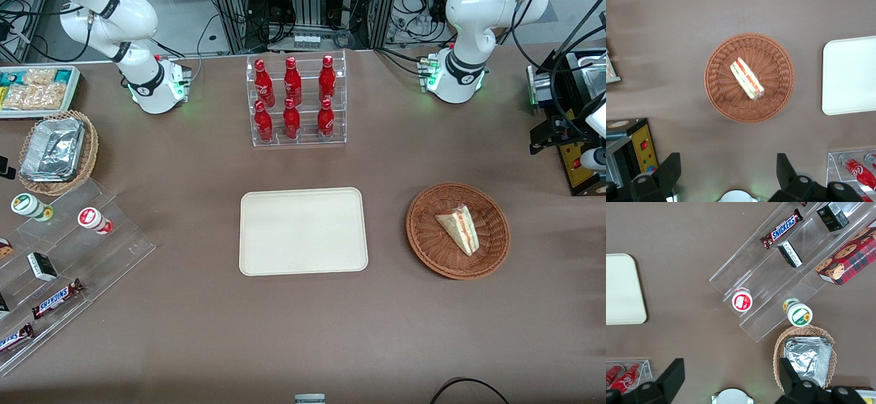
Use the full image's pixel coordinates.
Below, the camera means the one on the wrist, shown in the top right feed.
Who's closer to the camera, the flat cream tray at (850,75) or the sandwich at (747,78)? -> the sandwich
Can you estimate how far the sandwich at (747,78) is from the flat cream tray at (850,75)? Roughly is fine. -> 38 centimeters
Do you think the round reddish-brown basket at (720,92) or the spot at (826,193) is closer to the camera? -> the spot at (826,193)
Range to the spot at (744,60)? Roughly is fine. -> 55 centimeters
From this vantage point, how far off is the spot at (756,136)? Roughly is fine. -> 64 centimeters
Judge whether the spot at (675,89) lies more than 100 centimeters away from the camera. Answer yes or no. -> no
